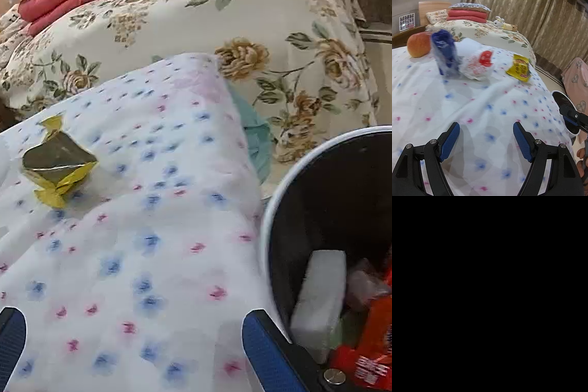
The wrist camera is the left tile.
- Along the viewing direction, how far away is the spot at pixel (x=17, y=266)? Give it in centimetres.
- around 18.8cm
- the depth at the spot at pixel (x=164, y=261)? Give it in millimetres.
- around 159mm
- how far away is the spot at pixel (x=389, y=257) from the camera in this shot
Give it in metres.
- around 0.256m
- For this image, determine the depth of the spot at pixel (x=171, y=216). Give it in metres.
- around 0.177m
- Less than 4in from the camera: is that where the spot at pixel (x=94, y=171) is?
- no
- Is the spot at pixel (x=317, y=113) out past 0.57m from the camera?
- yes
